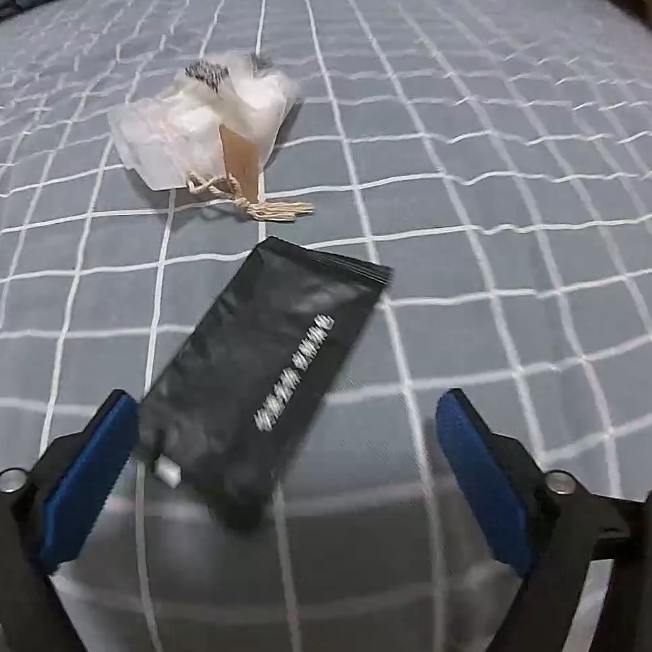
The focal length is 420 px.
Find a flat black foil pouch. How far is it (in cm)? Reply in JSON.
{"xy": [274, 373], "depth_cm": 15.1}
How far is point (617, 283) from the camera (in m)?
0.169
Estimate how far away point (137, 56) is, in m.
0.332
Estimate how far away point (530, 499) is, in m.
0.065
